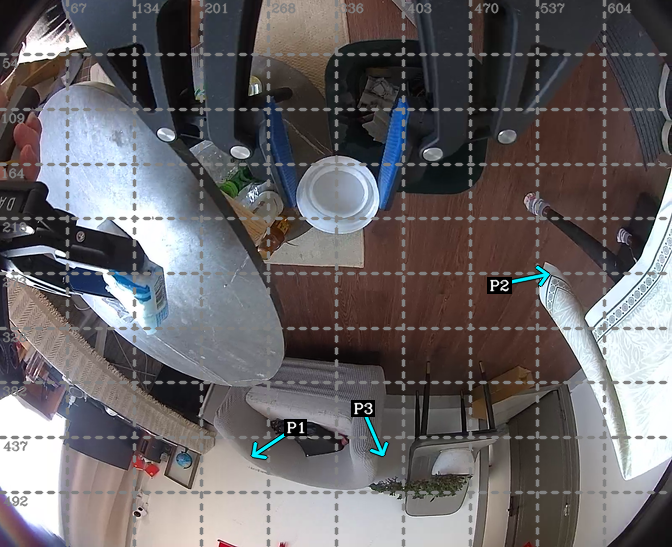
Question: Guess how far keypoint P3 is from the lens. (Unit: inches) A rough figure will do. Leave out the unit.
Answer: 47

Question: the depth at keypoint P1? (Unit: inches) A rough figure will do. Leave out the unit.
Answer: 39

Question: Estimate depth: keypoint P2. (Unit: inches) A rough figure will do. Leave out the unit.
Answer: 14

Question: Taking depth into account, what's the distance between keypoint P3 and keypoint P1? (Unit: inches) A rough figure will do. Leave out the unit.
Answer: 29

